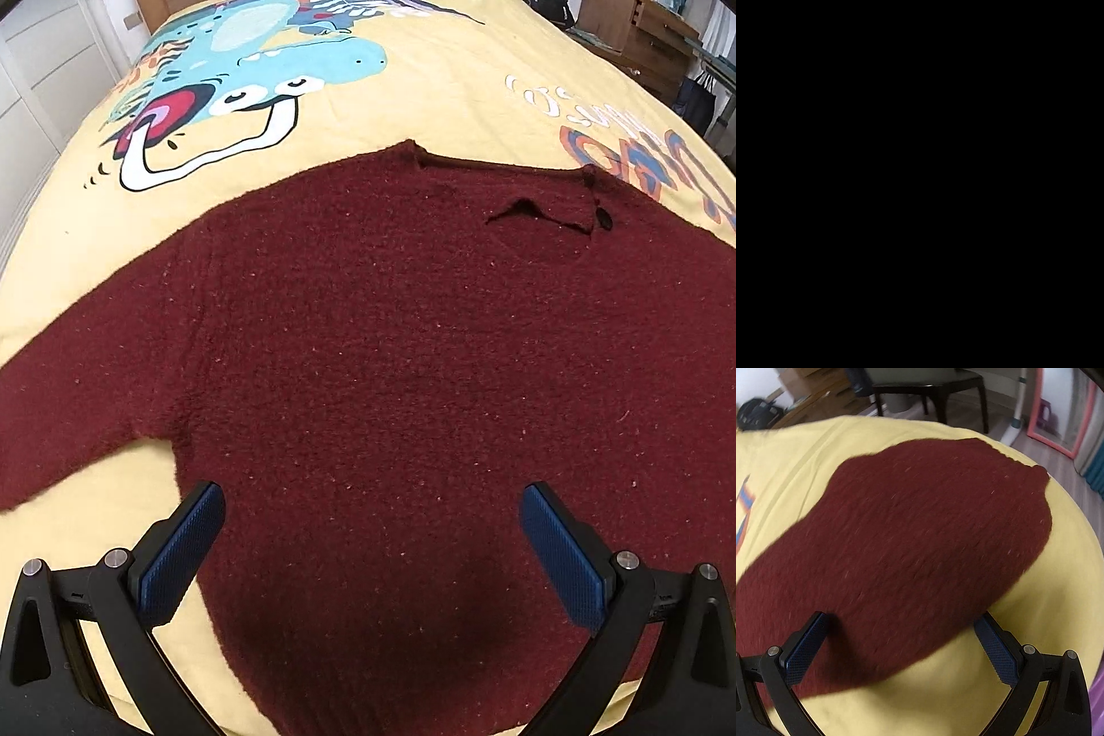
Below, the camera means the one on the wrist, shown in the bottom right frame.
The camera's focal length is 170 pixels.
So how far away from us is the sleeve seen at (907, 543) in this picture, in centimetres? 11.5 cm
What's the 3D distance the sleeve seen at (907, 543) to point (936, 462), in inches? 3.1 in
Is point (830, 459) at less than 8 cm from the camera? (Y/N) N
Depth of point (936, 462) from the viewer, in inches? 5.5 in
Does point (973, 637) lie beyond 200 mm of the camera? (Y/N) N
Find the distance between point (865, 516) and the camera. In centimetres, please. 12.6 cm
